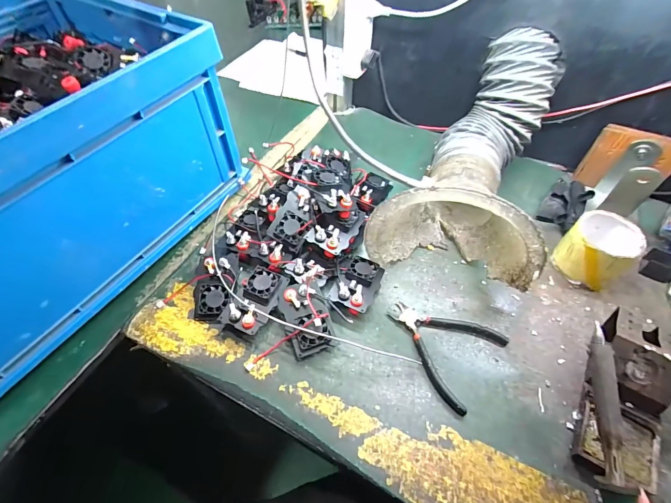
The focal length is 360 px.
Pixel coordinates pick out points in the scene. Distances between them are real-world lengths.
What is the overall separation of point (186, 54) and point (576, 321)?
595 mm

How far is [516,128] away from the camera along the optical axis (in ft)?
1.823

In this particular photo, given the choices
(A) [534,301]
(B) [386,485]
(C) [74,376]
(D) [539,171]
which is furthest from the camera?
(D) [539,171]

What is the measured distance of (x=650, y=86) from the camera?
0.506m

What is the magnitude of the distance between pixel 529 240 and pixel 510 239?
0.070m

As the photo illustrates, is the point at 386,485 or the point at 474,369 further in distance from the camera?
the point at 474,369

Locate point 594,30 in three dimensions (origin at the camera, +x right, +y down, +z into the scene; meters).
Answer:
(0.344, -0.294, 0.484)

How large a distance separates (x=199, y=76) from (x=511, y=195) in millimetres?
520

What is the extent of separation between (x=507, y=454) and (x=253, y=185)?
52.5 cm

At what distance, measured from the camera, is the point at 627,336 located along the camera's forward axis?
0.388m

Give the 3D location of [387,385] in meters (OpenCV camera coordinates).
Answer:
(0.062, 0.160, 0.434)

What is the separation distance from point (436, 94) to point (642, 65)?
12.13 inches

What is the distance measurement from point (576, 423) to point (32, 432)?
610 millimetres

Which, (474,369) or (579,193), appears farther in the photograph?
(579,193)

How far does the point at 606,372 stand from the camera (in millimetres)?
347

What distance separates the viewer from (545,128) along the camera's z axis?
0.625m

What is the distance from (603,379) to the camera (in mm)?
347

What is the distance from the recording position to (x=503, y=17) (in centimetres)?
54.3

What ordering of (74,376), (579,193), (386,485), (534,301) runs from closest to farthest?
(386,485)
(74,376)
(534,301)
(579,193)

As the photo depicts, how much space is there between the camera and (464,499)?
366mm

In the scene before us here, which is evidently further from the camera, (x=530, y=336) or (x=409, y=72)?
(x=409, y=72)

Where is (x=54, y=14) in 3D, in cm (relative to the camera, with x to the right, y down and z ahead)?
(-44.2, -37.3, 57.1)

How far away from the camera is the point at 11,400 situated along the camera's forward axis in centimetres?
41.9
